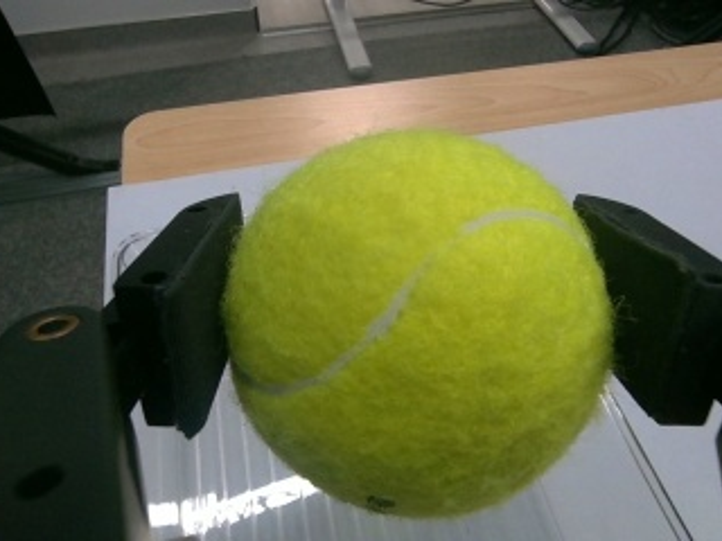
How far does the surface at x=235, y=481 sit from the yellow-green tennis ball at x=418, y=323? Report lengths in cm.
16.7 cm
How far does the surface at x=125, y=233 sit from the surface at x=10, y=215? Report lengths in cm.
111.1 cm
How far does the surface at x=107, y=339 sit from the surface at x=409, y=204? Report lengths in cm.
4.9 cm
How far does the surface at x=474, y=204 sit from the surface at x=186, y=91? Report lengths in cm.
158.1 cm
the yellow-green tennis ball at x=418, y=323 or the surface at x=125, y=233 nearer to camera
the yellow-green tennis ball at x=418, y=323
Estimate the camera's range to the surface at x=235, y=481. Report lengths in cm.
20.3 cm
